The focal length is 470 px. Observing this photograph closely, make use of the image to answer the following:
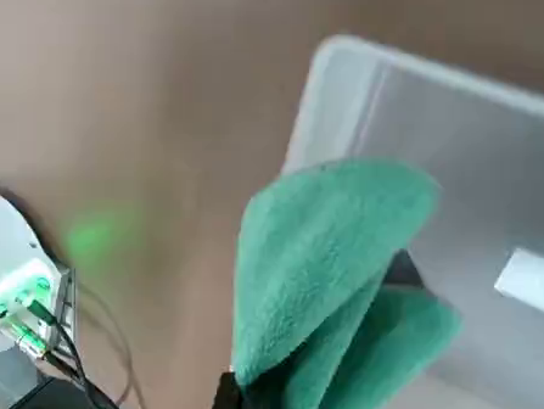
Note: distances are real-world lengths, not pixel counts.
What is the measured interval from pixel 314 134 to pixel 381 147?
89 mm

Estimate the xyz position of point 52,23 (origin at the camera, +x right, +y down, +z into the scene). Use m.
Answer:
(-0.191, -0.157, 0.423)

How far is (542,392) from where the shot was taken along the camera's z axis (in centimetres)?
34.1

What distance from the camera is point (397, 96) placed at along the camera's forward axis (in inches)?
12.35

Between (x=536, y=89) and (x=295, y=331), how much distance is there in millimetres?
229

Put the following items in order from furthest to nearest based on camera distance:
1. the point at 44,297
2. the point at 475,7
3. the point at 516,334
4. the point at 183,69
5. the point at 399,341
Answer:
1. the point at 44,297
2. the point at 183,69
3. the point at 516,334
4. the point at 475,7
5. the point at 399,341

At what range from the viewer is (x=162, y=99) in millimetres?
400

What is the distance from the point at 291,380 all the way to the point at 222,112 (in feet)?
0.904

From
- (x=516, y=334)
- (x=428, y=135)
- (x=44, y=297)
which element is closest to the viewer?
(x=428, y=135)

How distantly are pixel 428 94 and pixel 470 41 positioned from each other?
0.037 m

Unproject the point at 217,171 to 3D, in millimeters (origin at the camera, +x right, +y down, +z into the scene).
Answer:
(-46, -28, 402)

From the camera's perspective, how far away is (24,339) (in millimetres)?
572

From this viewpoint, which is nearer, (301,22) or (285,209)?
(285,209)

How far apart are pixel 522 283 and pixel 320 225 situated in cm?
23.3

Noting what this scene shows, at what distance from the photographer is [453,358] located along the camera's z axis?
363 millimetres

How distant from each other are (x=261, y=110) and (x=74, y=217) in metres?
0.262

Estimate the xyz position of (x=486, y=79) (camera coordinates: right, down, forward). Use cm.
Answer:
(12.8, -7.4, 28.8)

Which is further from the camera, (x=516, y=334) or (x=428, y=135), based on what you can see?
(x=516, y=334)

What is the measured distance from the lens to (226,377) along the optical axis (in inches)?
5.52

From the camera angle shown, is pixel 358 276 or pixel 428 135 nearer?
pixel 358 276

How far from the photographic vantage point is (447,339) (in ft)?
0.618

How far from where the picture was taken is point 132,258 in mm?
490

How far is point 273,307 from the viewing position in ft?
0.459
